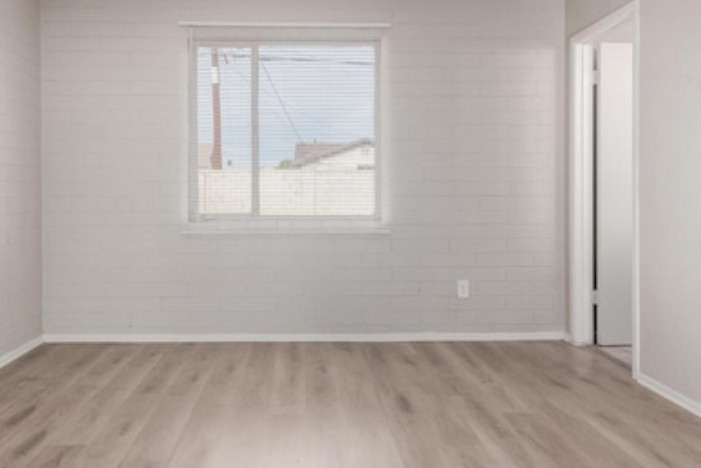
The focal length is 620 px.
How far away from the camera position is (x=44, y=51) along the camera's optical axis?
4.35 m

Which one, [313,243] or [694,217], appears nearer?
[694,217]

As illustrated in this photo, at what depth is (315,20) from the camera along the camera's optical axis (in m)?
4.50

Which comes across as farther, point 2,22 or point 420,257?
point 420,257

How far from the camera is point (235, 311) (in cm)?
463

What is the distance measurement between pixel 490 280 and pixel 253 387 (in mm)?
2079

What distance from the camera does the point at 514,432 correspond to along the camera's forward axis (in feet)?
9.81

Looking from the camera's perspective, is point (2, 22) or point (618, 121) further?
point (618, 121)

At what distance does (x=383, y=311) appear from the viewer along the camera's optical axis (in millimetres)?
4719

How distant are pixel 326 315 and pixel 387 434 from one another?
1.83 metres

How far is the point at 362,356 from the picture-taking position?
4.25 m

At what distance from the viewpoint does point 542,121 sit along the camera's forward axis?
4.72 meters

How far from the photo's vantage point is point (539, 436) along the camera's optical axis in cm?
296

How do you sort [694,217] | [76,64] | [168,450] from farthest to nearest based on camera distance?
[76,64] → [694,217] → [168,450]

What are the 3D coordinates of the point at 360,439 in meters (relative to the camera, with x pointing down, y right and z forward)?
(0.92, 0.04, 2.85)

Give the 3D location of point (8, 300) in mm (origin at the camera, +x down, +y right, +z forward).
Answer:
(440, -2263, 3963)

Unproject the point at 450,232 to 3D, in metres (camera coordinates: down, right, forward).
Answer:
(-0.02, 0.74, 4.73)

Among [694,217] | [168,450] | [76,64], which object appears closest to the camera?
[168,450]

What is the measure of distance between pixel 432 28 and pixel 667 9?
5.45 ft

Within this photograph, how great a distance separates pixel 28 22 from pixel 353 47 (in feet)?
7.73

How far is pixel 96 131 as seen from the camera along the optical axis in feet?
14.6

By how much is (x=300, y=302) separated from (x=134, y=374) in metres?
1.36

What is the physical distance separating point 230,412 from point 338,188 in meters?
2.03
